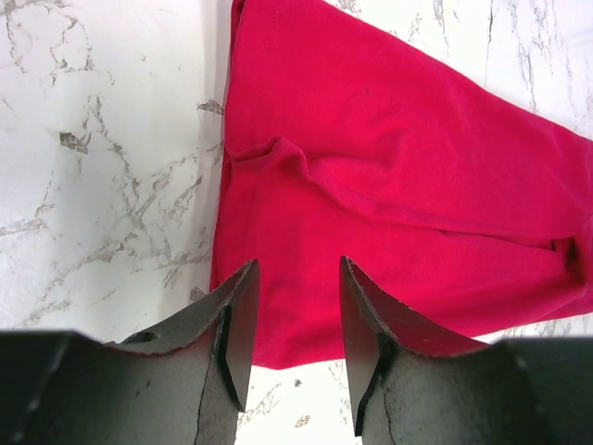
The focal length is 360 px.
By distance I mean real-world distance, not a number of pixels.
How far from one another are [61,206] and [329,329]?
0.150m

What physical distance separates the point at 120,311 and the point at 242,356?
3.15 inches

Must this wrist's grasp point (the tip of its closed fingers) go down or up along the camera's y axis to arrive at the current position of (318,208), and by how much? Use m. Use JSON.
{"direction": "up", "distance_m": 0.028}

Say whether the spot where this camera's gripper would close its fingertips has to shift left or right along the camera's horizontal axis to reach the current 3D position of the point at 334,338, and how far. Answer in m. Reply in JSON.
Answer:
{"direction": "right", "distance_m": 0.021}

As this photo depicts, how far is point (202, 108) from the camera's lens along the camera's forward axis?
0.173 metres

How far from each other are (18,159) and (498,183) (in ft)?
1.095

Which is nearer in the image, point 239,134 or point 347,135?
point 239,134

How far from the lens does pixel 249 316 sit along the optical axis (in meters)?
0.118

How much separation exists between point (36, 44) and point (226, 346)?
137mm

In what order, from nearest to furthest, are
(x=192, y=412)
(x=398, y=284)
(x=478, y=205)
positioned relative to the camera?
(x=192, y=412)
(x=398, y=284)
(x=478, y=205)

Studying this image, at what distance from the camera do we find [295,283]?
0.200 metres

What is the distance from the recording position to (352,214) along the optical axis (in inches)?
8.70

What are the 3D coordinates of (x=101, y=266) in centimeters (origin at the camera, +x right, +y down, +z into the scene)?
(-8.4, 1.8, 15.1)

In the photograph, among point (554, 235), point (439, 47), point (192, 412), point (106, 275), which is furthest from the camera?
point (554, 235)

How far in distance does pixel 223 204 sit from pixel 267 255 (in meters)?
0.036

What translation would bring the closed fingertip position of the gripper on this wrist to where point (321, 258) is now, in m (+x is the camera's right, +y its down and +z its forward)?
(0.013, 0.001, 0.061)

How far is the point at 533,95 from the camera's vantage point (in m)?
0.363

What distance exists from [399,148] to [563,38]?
31.7 cm

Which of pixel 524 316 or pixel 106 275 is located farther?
pixel 524 316

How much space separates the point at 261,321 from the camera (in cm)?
18.8

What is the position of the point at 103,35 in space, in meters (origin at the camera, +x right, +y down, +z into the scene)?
(-0.082, -0.078, 0.148)

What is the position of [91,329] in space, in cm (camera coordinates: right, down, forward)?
(-8.8, 4.4, 15.0)

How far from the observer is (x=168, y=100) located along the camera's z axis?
0.164 metres

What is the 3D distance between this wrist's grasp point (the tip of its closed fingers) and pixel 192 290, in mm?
58

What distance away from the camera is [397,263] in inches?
9.63

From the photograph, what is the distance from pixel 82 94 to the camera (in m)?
0.145

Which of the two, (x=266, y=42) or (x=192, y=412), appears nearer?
(x=192, y=412)
